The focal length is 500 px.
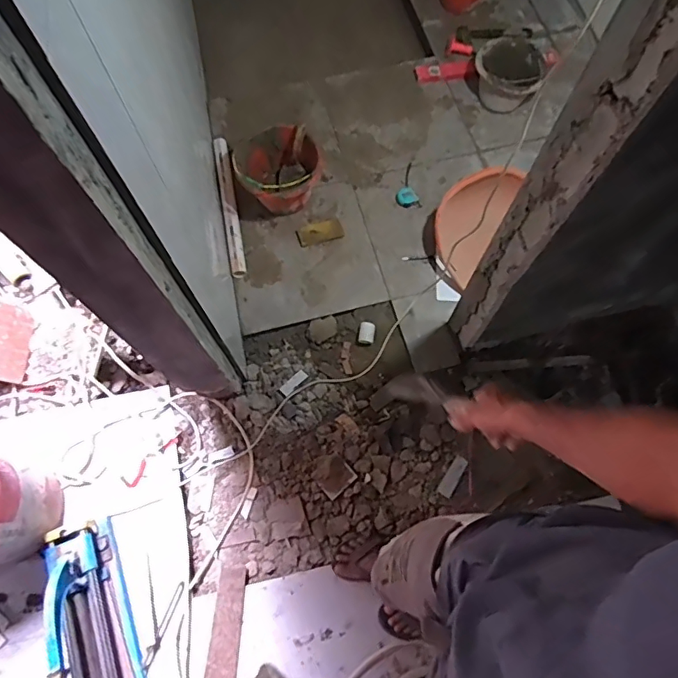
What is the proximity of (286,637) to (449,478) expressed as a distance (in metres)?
0.613

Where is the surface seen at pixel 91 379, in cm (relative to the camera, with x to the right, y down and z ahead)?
(-74.1, 12.1, 149.9)

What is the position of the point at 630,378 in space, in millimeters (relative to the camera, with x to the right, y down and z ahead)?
(922, 124, 1584)

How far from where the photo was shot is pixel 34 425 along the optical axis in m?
1.522

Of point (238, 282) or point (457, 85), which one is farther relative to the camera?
point (457, 85)

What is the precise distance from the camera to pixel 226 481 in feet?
4.825

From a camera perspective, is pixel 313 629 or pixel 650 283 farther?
pixel 650 283

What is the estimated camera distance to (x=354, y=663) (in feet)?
4.222

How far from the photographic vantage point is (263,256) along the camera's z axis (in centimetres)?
174.5

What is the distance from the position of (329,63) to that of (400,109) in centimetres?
52.7

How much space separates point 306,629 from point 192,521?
1.379 ft

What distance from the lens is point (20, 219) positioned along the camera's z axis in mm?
597

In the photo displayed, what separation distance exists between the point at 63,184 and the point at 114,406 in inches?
43.01

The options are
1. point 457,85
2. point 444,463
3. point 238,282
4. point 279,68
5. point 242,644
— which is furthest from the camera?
point 279,68

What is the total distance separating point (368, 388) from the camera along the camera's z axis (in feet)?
5.272

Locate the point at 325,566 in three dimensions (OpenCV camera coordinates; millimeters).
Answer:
(-37, 619, 1366)

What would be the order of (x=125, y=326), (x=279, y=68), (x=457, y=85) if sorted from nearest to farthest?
(x=125, y=326) → (x=457, y=85) → (x=279, y=68)

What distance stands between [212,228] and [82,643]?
1236 mm

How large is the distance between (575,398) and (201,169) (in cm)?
147.2

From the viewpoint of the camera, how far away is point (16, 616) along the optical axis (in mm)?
1332

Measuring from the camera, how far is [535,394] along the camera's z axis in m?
1.618

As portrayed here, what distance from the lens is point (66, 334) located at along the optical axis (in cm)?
167.2

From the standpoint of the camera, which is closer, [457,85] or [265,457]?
[265,457]
